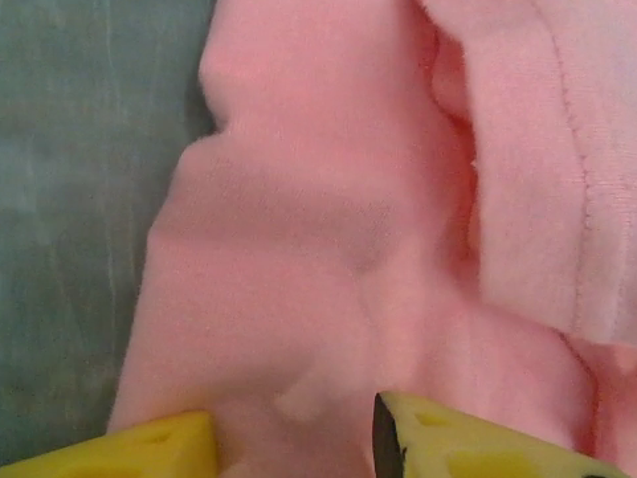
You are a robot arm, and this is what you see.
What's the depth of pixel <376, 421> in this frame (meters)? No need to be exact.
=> 0.09 meters
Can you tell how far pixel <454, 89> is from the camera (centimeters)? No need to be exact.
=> 11 centimeters
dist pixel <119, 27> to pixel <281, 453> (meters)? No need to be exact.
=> 0.08 meters
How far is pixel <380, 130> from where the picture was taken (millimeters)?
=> 106 millimeters
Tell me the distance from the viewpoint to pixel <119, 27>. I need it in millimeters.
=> 88 millimeters
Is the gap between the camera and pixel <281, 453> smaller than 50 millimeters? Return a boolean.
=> false
